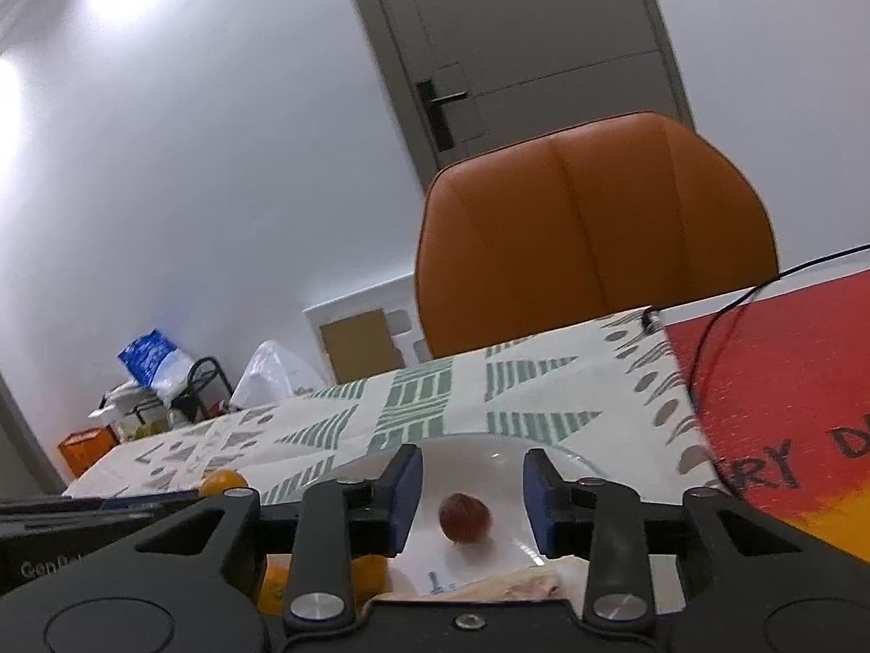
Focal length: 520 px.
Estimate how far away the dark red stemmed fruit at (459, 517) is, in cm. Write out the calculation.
True size ~ 2.6 cm
Edges: (438, 517), (491, 517)
Apparent size = 491 - 438 = 53 px
Distance from the camera = focal length * true size / apparent size = 520 * 2.6 / 53 = 25.5 cm
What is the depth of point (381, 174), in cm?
159.6
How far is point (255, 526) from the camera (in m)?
0.08
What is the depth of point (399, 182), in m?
1.60
